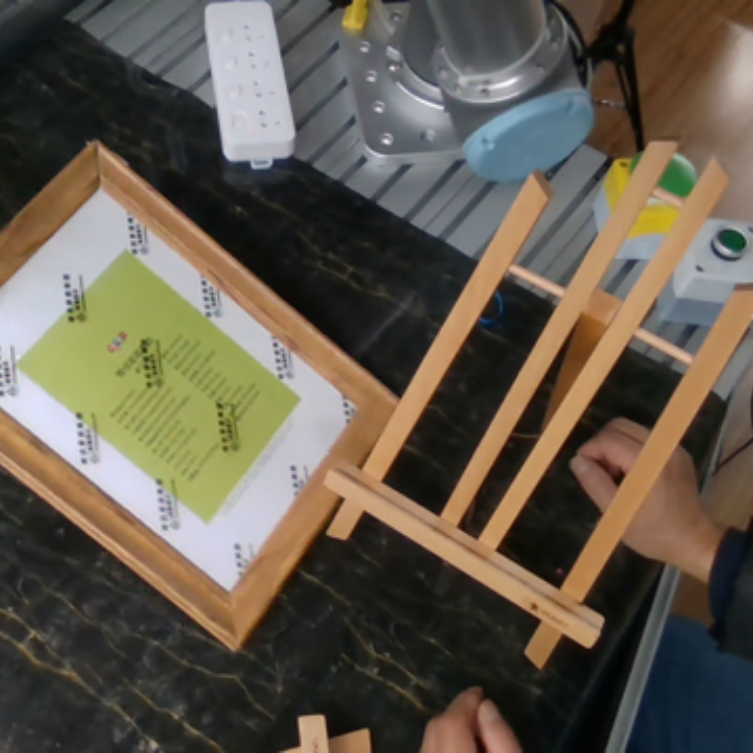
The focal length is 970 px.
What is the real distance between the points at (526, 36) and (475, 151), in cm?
11.8
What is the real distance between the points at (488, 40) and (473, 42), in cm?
1.1
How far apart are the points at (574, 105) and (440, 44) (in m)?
0.133
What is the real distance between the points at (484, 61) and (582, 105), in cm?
10.9
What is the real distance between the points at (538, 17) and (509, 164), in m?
0.147
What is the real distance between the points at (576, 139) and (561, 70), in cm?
7.7
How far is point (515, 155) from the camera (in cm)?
87.5
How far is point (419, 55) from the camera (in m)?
0.986
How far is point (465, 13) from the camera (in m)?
0.743
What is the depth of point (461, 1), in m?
0.732
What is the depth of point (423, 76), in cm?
99.8
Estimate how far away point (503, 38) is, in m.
0.767
